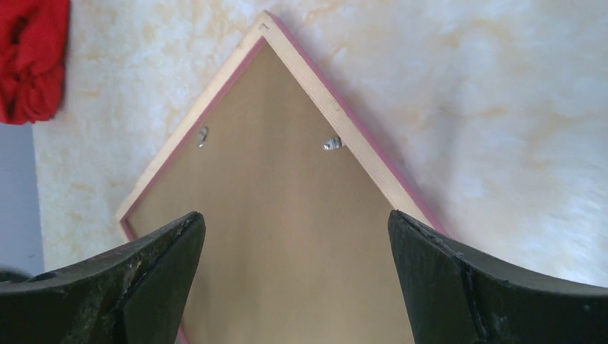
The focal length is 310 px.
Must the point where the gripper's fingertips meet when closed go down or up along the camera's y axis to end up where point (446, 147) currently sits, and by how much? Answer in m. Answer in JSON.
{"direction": "up", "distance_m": 0.039}

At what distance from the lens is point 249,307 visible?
0.33 m

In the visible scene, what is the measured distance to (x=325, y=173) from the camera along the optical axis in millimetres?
267

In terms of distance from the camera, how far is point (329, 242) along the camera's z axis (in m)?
0.27

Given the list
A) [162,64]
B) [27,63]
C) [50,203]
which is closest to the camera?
[162,64]

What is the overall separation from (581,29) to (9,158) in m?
0.79

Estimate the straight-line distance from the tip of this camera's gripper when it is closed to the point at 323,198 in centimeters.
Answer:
12.2

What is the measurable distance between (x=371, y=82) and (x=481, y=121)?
8.3cm

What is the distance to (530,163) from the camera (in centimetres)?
19.5

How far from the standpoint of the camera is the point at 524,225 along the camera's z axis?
0.20 meters

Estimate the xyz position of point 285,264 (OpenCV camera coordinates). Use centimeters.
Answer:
(-1.8, 8.7, 29.7)

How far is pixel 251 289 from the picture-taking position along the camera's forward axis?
1.056ft

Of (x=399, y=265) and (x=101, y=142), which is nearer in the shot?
(x=399, y=265)

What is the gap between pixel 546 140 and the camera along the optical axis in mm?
189

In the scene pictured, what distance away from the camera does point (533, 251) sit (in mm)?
198

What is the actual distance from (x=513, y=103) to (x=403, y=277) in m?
0.14

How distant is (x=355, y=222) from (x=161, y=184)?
250 millimetres

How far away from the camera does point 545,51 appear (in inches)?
7.29

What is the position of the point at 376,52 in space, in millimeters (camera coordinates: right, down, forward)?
(55, -92, 235)

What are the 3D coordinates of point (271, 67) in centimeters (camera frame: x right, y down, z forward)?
(-3.0, -9.7, 28.2)

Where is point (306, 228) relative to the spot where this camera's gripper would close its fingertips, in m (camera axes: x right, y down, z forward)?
(0.006, 0.029, 0.133)

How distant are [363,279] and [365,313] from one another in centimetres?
3.0

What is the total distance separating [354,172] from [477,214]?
94mm

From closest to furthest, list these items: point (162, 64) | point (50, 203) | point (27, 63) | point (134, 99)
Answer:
1. point (162, 64)
2. point (134, 99)
3. point (27, 63)
4. point (50, 203)

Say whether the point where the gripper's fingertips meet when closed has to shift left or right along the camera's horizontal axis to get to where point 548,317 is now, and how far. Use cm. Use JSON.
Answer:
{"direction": "right", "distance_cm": 4.7}

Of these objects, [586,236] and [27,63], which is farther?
[27,63]
